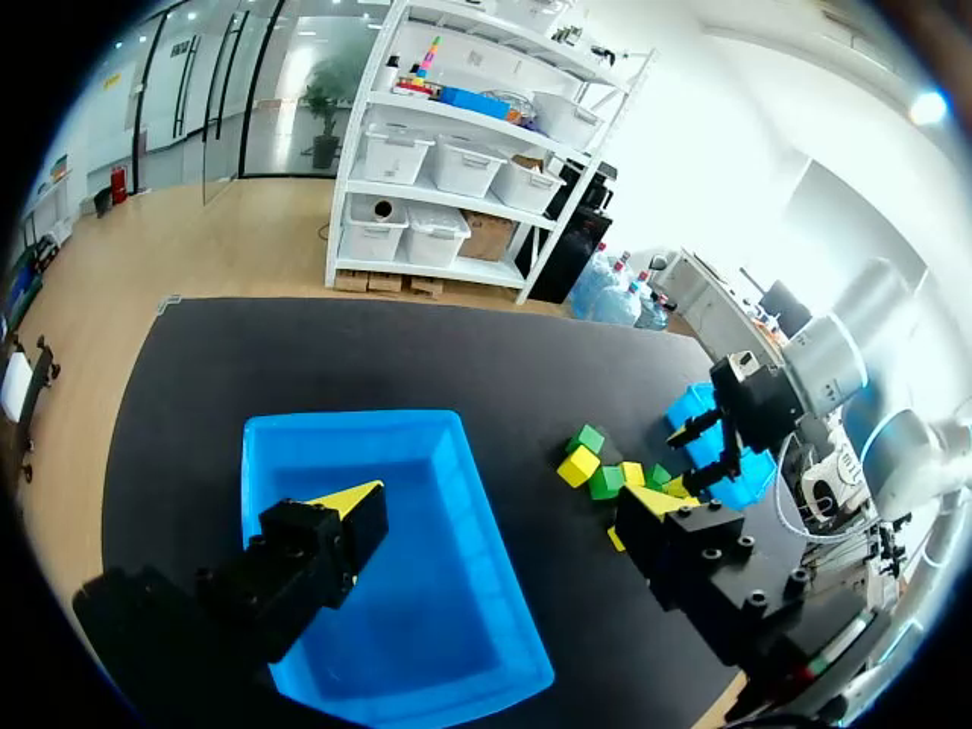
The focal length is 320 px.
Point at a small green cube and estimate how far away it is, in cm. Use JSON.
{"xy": [659, 477], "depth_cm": 35.3}
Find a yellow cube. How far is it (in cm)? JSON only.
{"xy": [582, 462], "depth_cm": 32.3}
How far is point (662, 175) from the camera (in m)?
2.103
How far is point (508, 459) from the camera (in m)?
0.326
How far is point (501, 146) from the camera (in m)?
1.487
